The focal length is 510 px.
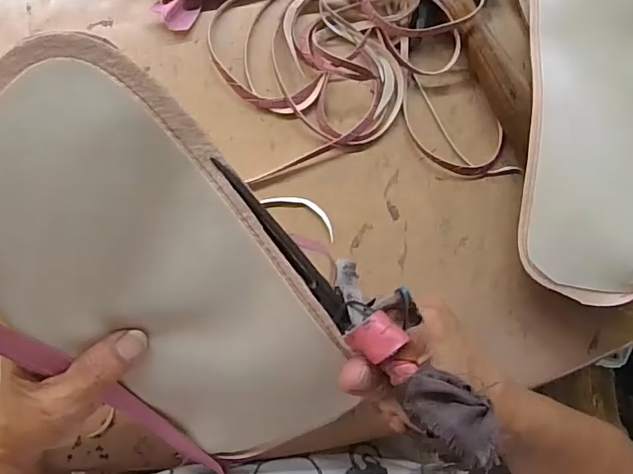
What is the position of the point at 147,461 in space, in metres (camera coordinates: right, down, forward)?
(-0.093, 0.142, 0.283)

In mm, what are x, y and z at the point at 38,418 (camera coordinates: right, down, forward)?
(-114, 85, 191)

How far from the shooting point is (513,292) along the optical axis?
323mm

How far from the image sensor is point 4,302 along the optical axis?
17.1cm

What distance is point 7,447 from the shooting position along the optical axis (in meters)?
0.20

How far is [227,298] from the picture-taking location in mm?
208

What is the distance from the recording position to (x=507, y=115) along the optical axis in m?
0.30

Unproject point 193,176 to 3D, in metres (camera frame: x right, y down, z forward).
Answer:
(-0.046, -0.022, 0.186)

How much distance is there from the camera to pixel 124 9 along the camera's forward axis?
0.917 feet

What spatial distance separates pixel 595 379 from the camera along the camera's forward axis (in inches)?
34.32

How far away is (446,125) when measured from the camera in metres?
0.31

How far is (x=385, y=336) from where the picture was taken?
0.19 metres
